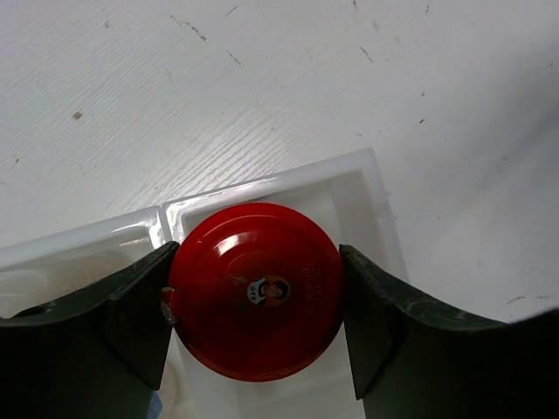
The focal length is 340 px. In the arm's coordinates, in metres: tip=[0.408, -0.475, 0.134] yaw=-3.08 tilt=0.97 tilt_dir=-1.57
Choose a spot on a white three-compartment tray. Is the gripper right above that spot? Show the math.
White three-compartment tray: at (338, 192)
Going straight down, the gripper lands at: (260, 251)
Offset right in the picture: about 0.065 m
Offset up in the picture: about 0.042 m
Picture right, in the arm's axes = (cos(yaw), sin(yaw)) = (cos(-3.08), sin(-3.08)) = (-0.998, -0.062)
Picture up, in the arm's axes = (-sin(yaw), cos(yaw)) = (0.062, -0.998)
Move = offset right * picture right + offset up * picture up = 0.065 * (-0.998, -0.062) + 0.042 * (0.062, -0.998) = (-0.062, -0.046) m
Goal = tip + move = (0.408, -0.475) + (-0.062, -0.046) = (0.346, -0.521) m
Length of the move = sqrt((-0.062)^2 + (-0.046)^2) = 0.077 m
Lined up (within 0.02 m)? 0.077 >= 0.02, so no
